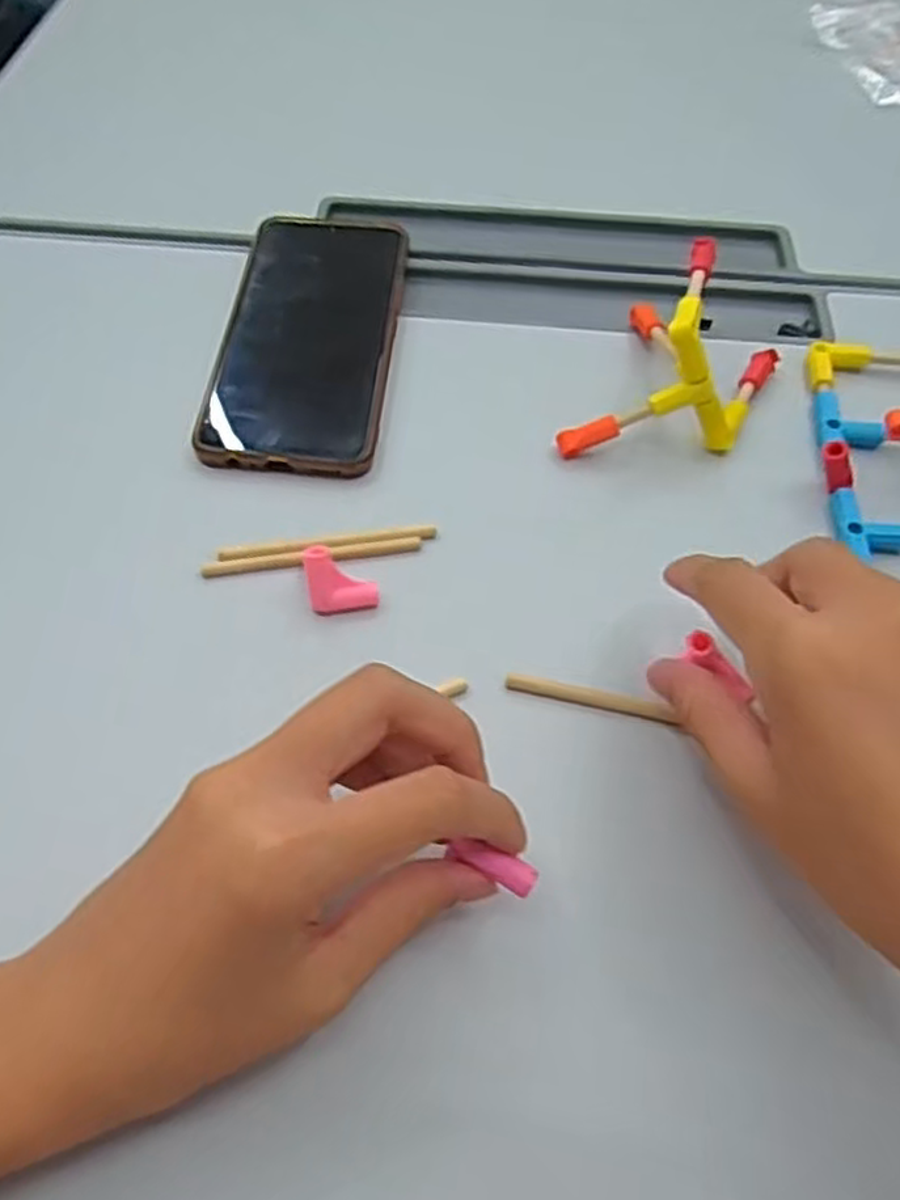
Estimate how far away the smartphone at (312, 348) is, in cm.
41.3
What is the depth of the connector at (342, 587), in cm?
33.3
